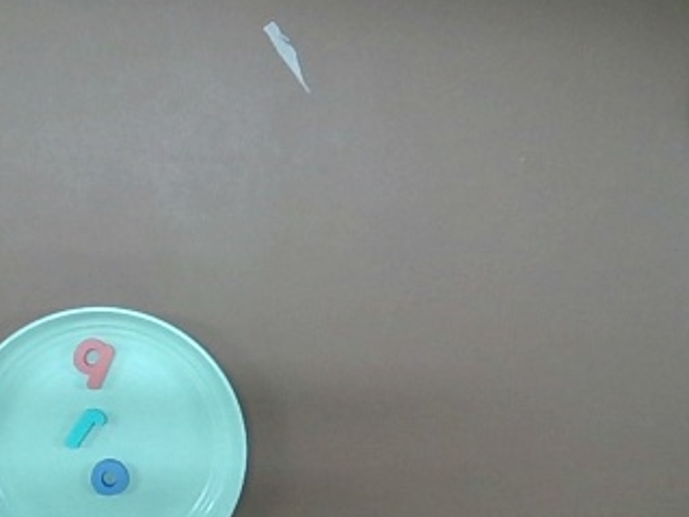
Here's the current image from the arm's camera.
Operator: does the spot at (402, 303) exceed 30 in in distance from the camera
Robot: no
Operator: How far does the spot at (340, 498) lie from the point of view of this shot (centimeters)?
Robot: About 60.0 cm.
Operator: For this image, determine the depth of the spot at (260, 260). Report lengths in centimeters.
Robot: Roughly 58.7 cm.
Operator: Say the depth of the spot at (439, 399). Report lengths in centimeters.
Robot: That's 61.3 cm.
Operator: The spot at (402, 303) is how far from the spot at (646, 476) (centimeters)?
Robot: Somewhere around 22.5 cm.
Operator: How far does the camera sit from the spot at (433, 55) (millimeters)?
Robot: About 608 mm from the camera.
